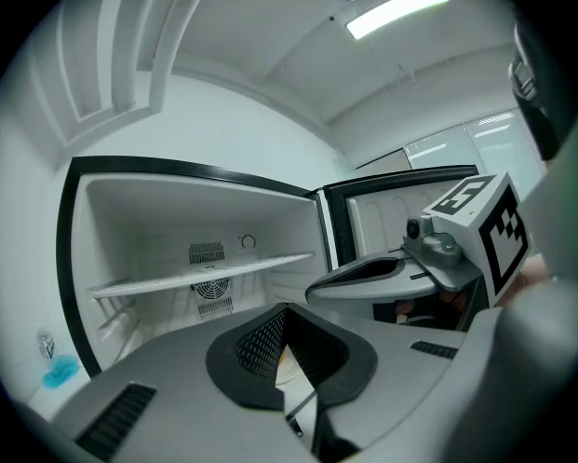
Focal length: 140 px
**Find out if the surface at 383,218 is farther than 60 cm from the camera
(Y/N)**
N

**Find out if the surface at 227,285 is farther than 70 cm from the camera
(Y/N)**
N

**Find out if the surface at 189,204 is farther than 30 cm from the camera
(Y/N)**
N

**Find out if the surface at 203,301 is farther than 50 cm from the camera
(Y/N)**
N

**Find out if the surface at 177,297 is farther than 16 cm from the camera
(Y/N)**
Y

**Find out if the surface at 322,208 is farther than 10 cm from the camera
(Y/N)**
Y

